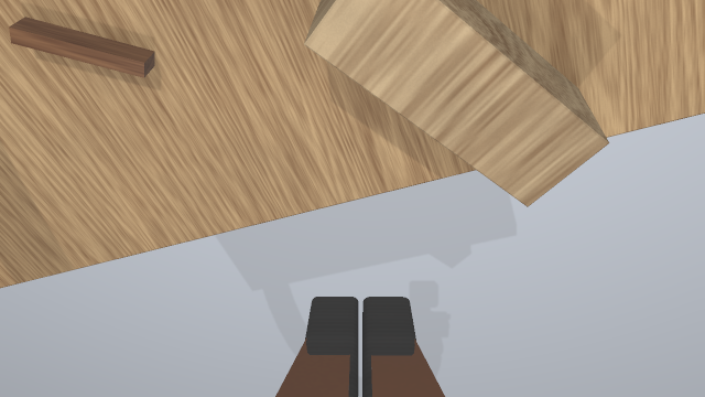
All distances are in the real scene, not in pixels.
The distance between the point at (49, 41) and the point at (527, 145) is 0.24 m.
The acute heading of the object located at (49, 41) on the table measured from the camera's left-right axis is 14°.
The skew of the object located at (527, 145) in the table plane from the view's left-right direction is 37°.
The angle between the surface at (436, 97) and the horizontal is 0°.
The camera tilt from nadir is 38°.
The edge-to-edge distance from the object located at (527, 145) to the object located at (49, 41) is 0.09 m.
